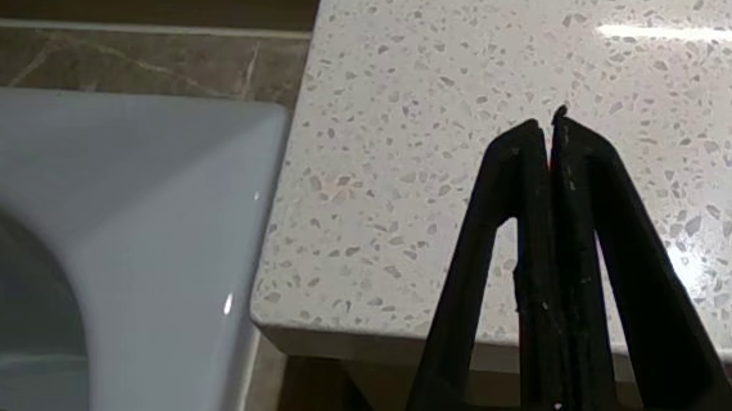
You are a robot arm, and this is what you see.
distance from camera to the surface at (x=55, y=394)?
=> 95.6cm
Which of these is closer to the viewer: the surface at (x=50, y=252) or the surface at (x=602, y=100)?
=> the surface at (x=602, y=100)
In this picture, how far from the camera is the surface at (x=221, y=225)?
=> 55.0cm
I'd like the distance from the camera to the surface at (x=247, y=364).
=> 52.6cm
Compute the depth of the surface at (x=245, y=129) in camera coordinates.
=> 58.2cm
